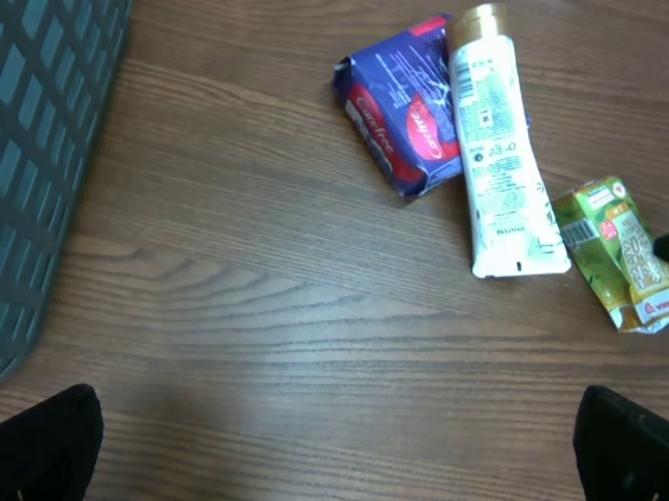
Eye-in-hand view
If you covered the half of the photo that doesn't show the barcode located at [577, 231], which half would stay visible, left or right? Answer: right
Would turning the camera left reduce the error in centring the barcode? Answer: no
